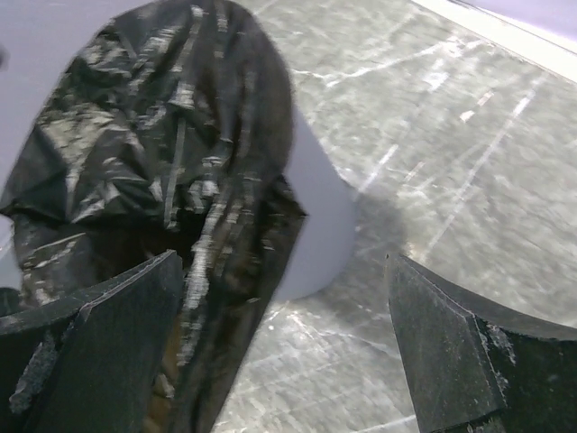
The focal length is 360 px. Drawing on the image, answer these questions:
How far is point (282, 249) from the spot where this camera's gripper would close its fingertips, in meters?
0.03

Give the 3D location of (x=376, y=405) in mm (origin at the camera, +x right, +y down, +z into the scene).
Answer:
(90, 211, 389)

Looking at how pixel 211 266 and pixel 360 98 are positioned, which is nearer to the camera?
pixel 211 266

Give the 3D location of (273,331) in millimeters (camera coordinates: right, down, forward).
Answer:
(-28, 151, 459)

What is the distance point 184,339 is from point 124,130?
0.517 feet

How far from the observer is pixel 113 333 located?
94 millimetres

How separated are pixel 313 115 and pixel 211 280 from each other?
39.9cm

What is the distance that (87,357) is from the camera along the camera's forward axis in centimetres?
8.2

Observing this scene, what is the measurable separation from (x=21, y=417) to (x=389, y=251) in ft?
1.29

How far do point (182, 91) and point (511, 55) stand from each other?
1.329ft

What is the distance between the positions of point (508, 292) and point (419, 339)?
0.32 meters

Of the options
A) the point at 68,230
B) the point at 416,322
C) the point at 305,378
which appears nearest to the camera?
the point at 416,322

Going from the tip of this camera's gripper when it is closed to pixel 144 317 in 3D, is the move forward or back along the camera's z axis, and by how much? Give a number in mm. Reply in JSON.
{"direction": "back", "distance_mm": 37}

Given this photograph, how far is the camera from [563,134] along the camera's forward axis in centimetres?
37.9

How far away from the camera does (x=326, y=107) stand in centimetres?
50.8

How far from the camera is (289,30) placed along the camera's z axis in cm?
57.1

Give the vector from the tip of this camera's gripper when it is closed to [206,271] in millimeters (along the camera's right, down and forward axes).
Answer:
(-35, 7, 12)

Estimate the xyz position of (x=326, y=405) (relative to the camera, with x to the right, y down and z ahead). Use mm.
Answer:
(37, 222, 411)

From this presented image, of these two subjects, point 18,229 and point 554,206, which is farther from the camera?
point 554,206

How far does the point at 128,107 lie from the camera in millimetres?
243

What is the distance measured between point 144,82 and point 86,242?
0.389ft

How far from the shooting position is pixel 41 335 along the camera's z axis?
2.69 inches

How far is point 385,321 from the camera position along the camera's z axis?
16.02 inches

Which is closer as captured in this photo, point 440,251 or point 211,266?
point 211,266

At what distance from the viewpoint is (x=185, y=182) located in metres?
0.20

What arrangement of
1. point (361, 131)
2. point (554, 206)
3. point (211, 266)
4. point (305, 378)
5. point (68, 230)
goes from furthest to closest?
point (361, 131)
point (305, 378)
point (554, 206)
point (68, 230)
point (211, 266)

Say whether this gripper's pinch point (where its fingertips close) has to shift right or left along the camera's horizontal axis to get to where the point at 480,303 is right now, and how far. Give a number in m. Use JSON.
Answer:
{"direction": "right", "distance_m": 0.052}
